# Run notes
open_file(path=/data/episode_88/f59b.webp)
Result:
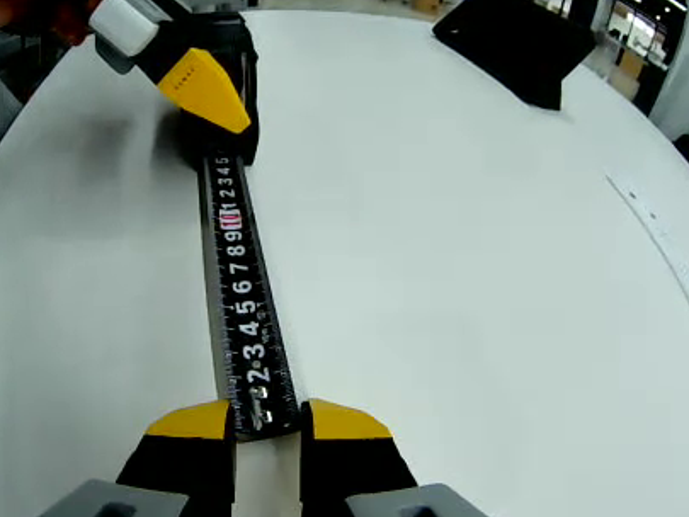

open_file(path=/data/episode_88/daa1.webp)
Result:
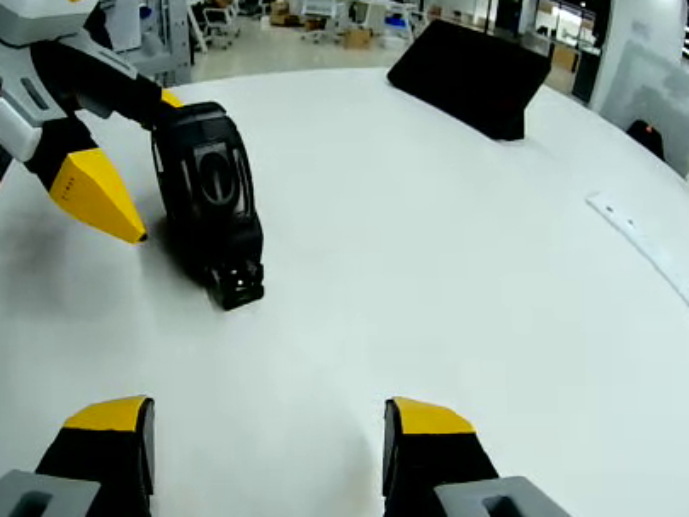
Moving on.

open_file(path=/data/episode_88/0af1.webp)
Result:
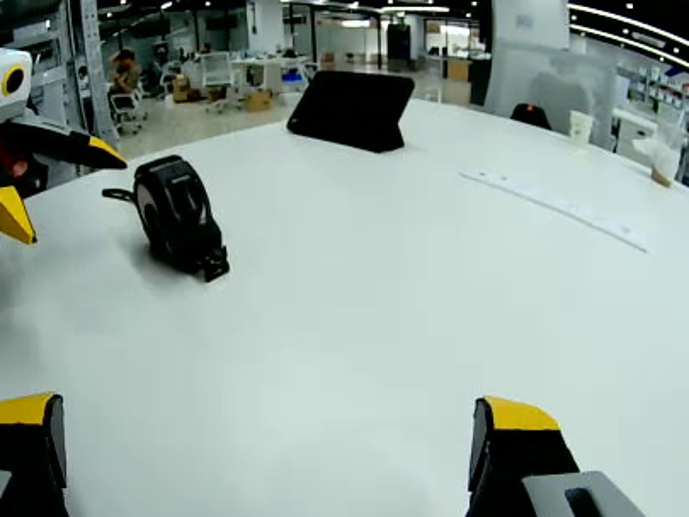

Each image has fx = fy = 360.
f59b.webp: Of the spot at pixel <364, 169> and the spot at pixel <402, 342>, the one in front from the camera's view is the spot at pixel <402, 342>.
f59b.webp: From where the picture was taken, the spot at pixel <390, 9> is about two thousand nine hundred fifty-nine millimetres away.
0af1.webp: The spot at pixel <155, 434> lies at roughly one hundred fifty-five millimetres from the camera.
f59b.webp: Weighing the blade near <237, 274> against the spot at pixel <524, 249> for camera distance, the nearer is the blade near <237, 274>.
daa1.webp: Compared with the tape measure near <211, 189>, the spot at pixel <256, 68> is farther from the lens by two thousand four hundred eleven millimetres.
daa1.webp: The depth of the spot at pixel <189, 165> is one hundred fifty-six millimetres.
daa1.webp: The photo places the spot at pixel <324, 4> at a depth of three thousand four hundred forty-one millimetres.
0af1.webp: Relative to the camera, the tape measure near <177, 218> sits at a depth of two hundred fifty-three millimetres.
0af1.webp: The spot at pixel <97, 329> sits two hundred eight millimetres from the camera.
